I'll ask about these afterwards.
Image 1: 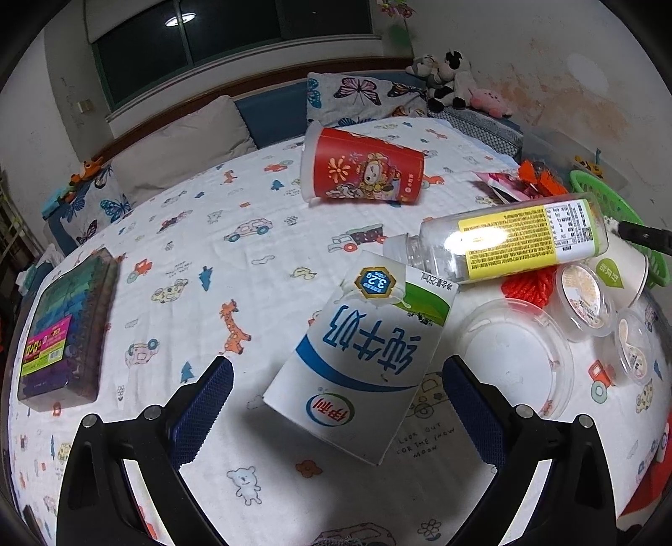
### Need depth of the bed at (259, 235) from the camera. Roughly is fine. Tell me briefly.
The bed at (259, 235) is at a depth of 252 mm.

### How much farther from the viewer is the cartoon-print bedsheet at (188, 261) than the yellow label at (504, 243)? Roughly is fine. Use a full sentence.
Measured from the camera, the cartoon-print bedsheet at (188, 261) sits behind the yellow label at (504, 243) by 121 mm.

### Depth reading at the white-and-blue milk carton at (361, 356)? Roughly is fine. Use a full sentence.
From the lens, the white-and-blue milk carton at (361, 356) is about 120 mm away.

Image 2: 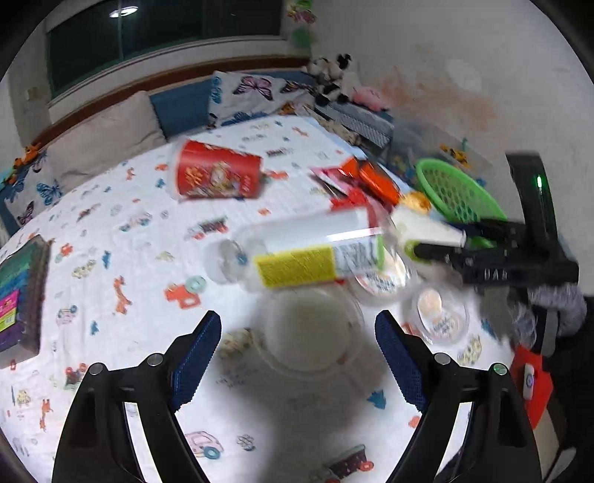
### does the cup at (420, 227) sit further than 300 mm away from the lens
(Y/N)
N.

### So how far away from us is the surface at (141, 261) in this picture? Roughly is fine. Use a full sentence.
In this image, the depth of the surface at (141, 261) is roughly 225 mm.

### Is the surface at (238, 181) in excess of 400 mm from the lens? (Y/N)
N.

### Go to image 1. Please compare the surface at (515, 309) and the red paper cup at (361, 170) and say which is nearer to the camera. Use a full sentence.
Comparing how far the surface at (515, 309) and the red paper cup at (361, 170) are from the camera, the nearer is the surface at (515, 309).

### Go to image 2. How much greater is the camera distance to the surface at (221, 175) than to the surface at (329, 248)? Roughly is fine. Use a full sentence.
Subtracting the depth of the surface at (329, 248) from that of the surface at (221, 175) gives 89 mm.

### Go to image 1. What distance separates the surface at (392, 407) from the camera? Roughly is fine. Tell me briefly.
The surface at (392, 407) is at a depth of 102 mm.

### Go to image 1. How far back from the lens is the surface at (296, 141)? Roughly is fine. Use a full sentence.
Along the camera's viewing axis, the surface at (296, 141) is 422 mm out.

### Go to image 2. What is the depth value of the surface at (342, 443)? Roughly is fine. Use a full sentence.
Seen from the camera, the surface at (342, 443) lies at a depth of 131 mm.

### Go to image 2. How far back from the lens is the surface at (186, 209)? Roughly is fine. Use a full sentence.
Along the camera's viewing axis, the surface at (186, 209) is 282 mm out.

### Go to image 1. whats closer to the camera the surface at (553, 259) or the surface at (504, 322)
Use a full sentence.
Of the surface at (553, 259) and the surface at (504, 322), the shallower in depth is the surface at (553, 259).

